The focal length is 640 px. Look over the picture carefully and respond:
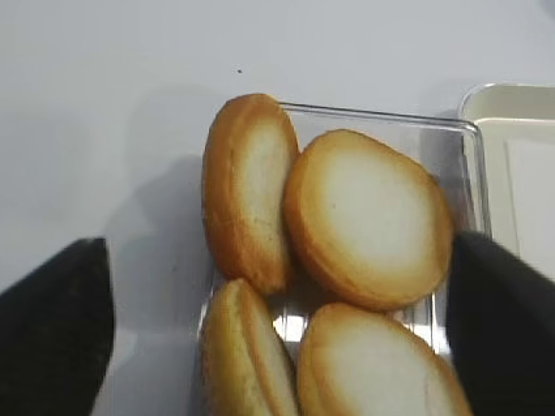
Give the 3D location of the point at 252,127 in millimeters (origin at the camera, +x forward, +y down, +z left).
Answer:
(296, -38, 12)

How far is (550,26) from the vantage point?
431mm

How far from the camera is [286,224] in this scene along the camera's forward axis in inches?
12.30

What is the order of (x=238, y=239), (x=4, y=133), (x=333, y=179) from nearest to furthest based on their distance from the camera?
1. (x=238, y=239)
2. (x=333, y=179)
3. (x=4, y=133)

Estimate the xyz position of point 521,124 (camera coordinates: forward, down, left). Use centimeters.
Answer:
(39.7, -5.2, -15.2)

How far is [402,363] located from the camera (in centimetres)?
29.6

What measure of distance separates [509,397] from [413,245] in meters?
0.23

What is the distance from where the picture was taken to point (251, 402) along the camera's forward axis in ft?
0.76

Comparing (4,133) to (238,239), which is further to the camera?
(4,133)

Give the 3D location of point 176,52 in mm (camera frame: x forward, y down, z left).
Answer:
(407, -100, 65)

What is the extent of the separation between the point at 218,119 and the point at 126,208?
0.10 metres

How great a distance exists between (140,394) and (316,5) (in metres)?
0.27

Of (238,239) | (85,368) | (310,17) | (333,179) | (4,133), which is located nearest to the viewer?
(85,368)

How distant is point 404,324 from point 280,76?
172 mm

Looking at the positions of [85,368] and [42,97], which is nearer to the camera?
[85,368]

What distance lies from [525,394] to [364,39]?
0.35 metres

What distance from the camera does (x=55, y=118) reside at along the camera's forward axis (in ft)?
1.26

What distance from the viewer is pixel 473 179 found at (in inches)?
14.27

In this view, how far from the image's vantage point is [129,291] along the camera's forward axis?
343 millimetres

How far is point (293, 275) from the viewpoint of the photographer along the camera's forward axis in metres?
0.32

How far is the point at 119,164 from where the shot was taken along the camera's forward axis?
0.37m

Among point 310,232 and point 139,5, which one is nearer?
point 310,232

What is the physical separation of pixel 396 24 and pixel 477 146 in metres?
0.10
